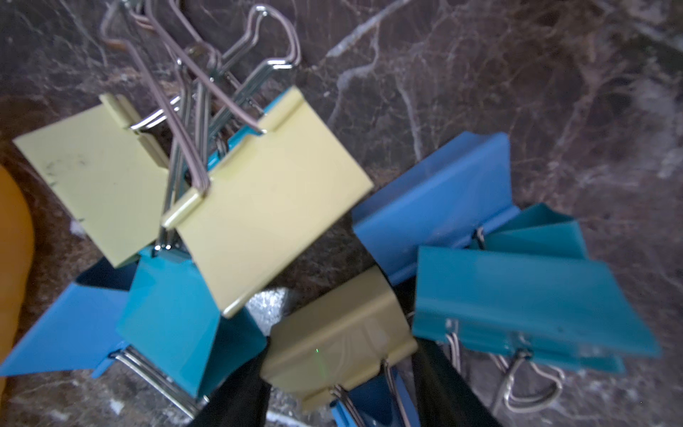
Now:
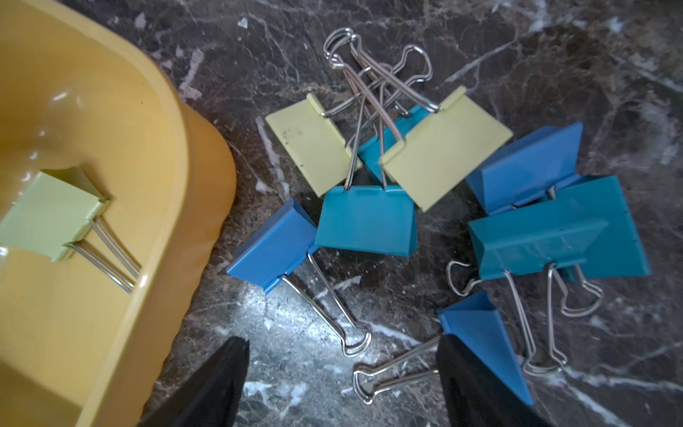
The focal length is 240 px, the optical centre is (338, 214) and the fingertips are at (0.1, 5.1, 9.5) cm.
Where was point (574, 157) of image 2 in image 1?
[506, 184]
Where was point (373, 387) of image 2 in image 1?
out of view
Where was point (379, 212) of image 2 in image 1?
[184, 299]
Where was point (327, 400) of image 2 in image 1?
out of view
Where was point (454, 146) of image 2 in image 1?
[285, 198]
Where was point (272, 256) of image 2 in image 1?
[70, 342]
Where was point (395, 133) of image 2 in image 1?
[191, 174]
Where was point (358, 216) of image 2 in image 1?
[161, 298]
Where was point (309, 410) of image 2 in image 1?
out of view
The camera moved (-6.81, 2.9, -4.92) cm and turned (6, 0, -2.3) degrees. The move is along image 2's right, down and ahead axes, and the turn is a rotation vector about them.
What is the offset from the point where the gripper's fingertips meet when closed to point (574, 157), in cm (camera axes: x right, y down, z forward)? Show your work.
In image 1: (506, 184)
Lens distortion: small
Corrected for the turn = (506, 184) rotated by (-6, 0, 2.3) degrees = (506, 216)
Disparity in x = 506 - 574 = -68 px
Pixels from centre = 506 - 338 = 168 px
Depth = (focal length × move right - pixels from centre × move ahead) / disparity = (240 × (-6.81) - 168 × (-4.92)) / (-68) = (-1634.4 - (-826.56)) / (-68) = -807.84 / (-68) = 11.9 cm
Right of the camera ≈ 11.7 cm
Down from the camera ≈ -2.6 cm
From the fingertips = (right, down, depth) - fingertips = (11.7, -2.6, 11.9) - (0.1, 5.1, 9.5) = (11.6, -7.7, 2.4) cm
Between the fingers? no
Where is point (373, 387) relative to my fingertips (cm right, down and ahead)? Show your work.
In image 1: out of view, so can't triangulate
Depth by eye ≈ 15.4 cm
Right of the camera ≈ 2.2 cm
Down from the camera ≈ 10.4 cm
From the fingertips = (right, down, depth) - fingertips = (2.2, 10.4, 15.4) - (0.1, 5.1, 9.5) = (2.1, 5.3, 5.9) cm
Between the fingers? no
